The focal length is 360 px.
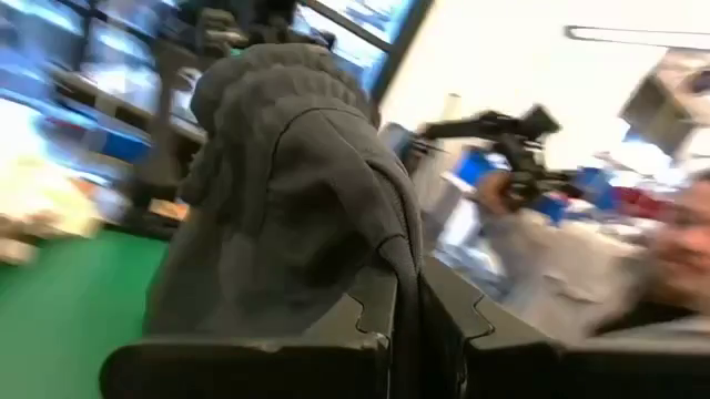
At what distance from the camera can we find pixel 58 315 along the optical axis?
0.52m

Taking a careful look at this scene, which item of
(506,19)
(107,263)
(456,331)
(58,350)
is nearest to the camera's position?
(456,331)

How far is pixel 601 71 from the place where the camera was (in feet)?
11.12

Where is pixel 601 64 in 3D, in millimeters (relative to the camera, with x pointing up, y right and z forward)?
(1317, 2312, 3369)

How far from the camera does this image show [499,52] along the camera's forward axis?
3283 mm

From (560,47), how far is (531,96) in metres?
0.49

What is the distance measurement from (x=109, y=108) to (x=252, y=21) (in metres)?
0.80

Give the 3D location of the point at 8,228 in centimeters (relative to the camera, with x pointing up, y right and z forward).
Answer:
(-3.8, -52.8, 53.7)

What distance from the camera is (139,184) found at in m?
0.67

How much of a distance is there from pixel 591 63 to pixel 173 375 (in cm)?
422.6

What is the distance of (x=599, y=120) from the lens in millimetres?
3522

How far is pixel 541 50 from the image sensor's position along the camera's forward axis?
3.31 metres

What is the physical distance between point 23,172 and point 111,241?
0.18 metres

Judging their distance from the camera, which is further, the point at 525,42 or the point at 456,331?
the point at 525,42

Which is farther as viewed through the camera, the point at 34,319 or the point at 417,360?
the point at 34,319

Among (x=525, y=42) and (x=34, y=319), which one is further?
(x=525, y=42)

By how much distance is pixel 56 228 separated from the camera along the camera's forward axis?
636 millimetres

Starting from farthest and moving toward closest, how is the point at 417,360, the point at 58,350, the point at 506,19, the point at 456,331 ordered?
1. the point at 506,19
2. the point at 58,350
3. the point at 417,360
4. the point at 456,331

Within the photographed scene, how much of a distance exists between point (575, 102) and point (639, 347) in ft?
13.62

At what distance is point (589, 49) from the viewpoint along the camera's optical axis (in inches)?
130.49

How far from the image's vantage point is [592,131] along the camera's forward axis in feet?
11.65

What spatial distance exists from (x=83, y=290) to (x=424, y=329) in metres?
0.68

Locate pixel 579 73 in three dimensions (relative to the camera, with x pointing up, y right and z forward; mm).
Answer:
(1242, 2116, 3396)
